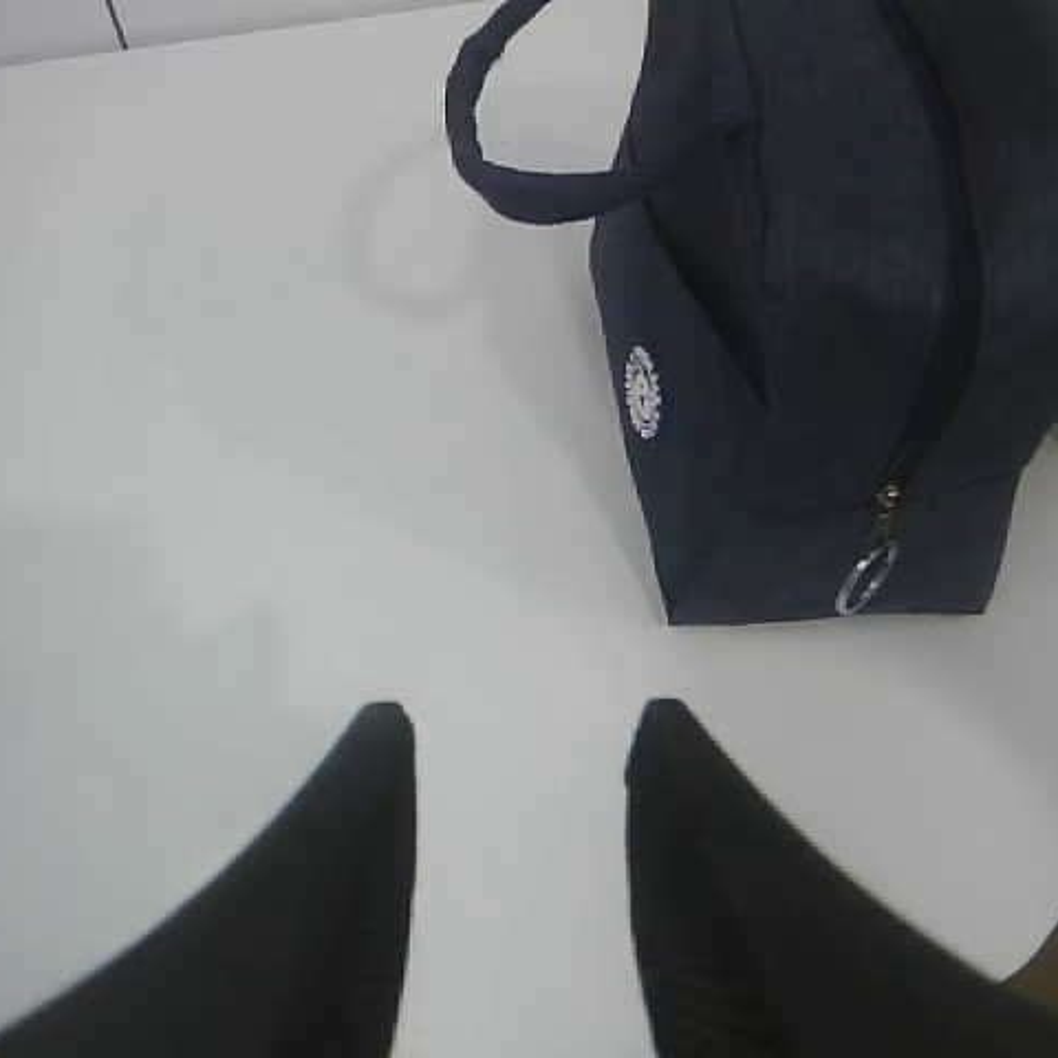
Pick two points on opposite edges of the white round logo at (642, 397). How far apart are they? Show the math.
Real size ≈ 3.3 cm
Edge pixels: (642, 349), (642, 437)
Size in pixels = 437 - 349 = 88 px
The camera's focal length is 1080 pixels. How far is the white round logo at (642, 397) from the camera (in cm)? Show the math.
Distance from the camera = focal length * real size / size in pixels = 1080 * 3.3 / 88 = 40.5 cm
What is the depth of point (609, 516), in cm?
44.5
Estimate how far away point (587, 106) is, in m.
0.60
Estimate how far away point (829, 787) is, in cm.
37.5
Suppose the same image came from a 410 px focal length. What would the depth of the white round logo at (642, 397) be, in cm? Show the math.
Distance from the camera = focal length * real size / size in pixels = 410 * 3.3 / 88 = 15.4 cm
